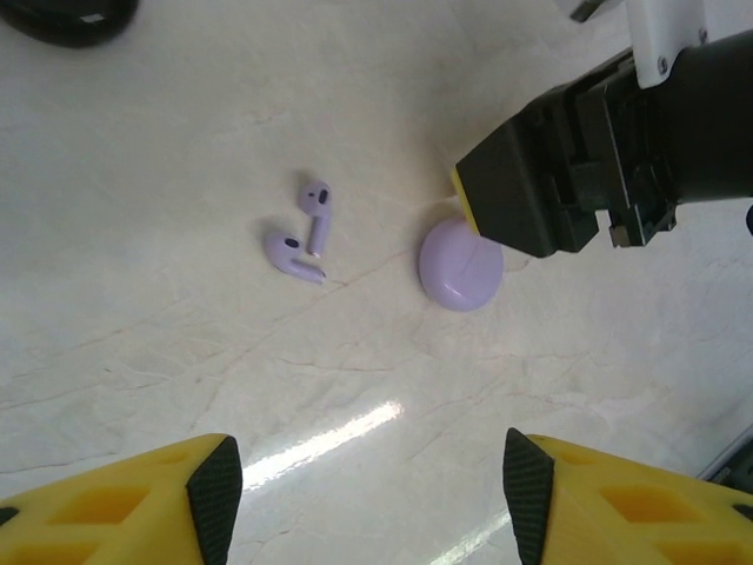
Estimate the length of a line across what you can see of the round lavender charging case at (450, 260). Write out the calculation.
Physical size ≈ 4.9 cm
Edge pixels: (423, 240), (495, 294)
Apparent size = √((495 − 423)² + (294 − 240)²) = 90 px
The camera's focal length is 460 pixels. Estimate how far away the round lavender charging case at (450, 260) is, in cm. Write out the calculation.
Depth = focal length × physical size ÷ apparent size = 460 × 4.9 ÷ 90 = 25.0 cm
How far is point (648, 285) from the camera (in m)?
0.355
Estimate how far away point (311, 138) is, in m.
0.207
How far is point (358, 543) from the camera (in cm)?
22.6
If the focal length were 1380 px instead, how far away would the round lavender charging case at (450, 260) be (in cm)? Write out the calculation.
Depth = focal length × physical size ÷ apparent size = 1380 × 4.9 ÷ 90 = 75.1 cm
